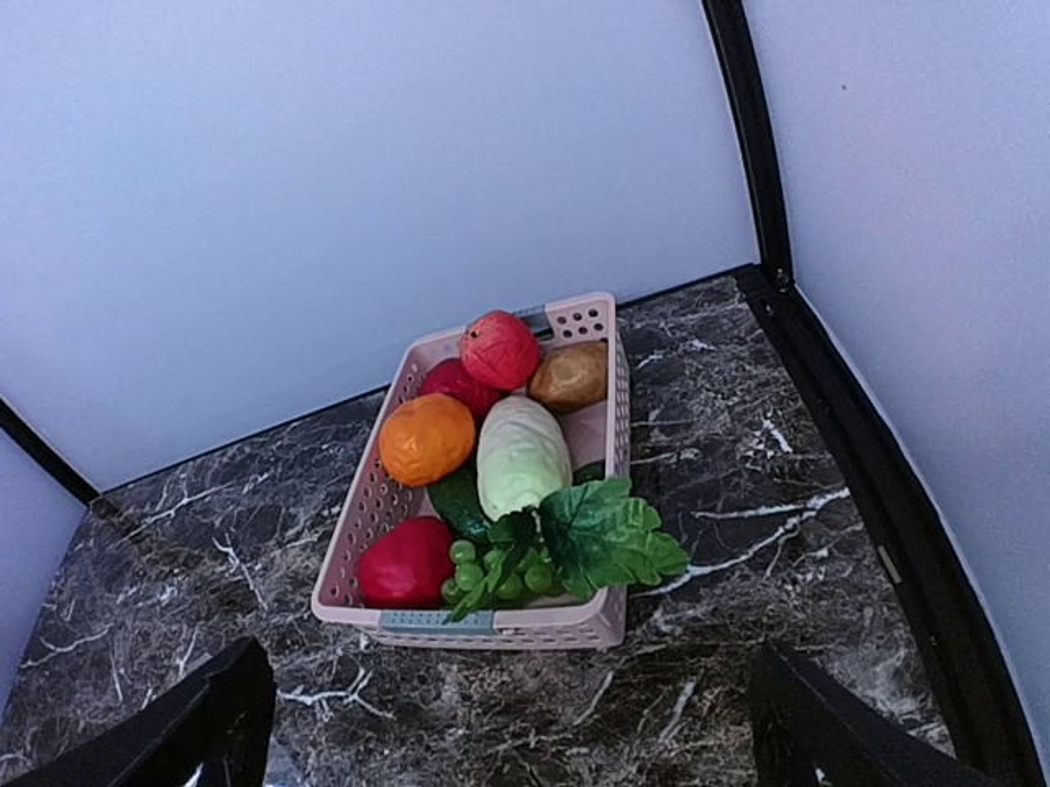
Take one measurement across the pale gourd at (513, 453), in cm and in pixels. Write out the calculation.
True span ≈ 6.3 cm
Endpoints: (476, 466), (563, 437)
Span in pixels = √((563 - 476)² + (466 - 437)²) = 92 px
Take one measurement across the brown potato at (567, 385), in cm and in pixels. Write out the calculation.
True span ≈ 5.7 cm
Endpoints: (567, 346), (567, 413)
Span in pixels = 413 - 346 = 67 px
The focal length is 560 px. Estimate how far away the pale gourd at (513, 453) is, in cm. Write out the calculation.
Distance = focal length × true span / span in pixels = 560 × 6.3 / 92 = 38.3 cm
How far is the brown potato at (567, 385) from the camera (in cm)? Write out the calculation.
Distance = focal length × true span / span in pixels = 560 × 5.7 / 67 = 47.6 cm
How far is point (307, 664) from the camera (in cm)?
42.0
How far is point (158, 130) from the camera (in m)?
0.47
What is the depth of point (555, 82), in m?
0.47
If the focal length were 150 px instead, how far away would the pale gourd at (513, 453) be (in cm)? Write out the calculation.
Distance = focal length × true span / span in pixels = 150 × 6.3 / 92 = 10.3 cm
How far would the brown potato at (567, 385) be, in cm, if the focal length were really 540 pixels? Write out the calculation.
Distance = focal length × true span / span in pixels = 540 × 5.7 / 67 = 45.9 cm
